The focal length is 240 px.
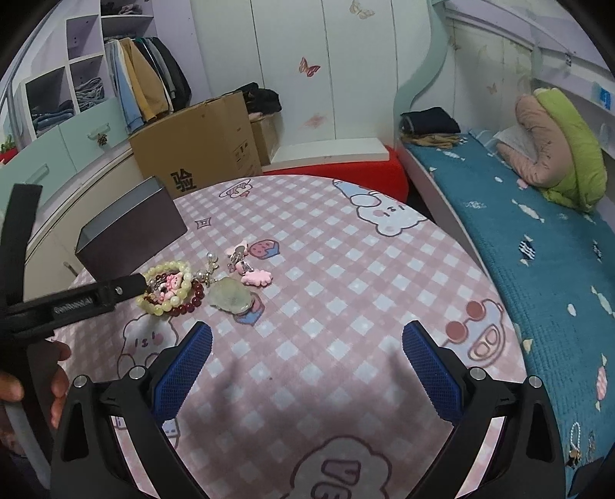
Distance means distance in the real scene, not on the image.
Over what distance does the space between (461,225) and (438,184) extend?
26.3 centimetres

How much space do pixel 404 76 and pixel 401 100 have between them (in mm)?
164

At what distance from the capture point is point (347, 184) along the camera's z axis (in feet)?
0.961

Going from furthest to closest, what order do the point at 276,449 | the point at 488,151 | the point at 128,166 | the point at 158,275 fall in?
the point at 488,151
the point at 128,166
the point at 158,275
the point at 276,449

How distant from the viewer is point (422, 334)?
92mm

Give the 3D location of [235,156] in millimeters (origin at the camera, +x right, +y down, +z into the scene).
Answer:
(-281, -387, 828)

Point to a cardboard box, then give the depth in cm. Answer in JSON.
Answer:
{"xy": [200, 153], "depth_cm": 75.4}

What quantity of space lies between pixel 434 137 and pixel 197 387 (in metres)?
1.370

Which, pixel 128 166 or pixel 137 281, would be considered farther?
pixel 128 166

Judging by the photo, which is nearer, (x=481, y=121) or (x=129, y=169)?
(x=129, y=169)

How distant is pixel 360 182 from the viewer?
3.932ft

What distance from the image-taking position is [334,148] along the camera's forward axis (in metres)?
1.243

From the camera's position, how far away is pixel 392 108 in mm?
1185

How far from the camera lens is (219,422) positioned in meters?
0.117

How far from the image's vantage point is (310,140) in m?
1.392

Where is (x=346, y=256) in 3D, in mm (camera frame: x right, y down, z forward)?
(32, 0, 205)

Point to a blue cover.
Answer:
[538,238]

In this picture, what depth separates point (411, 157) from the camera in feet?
3.516

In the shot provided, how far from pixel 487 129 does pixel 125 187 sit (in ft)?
7.002
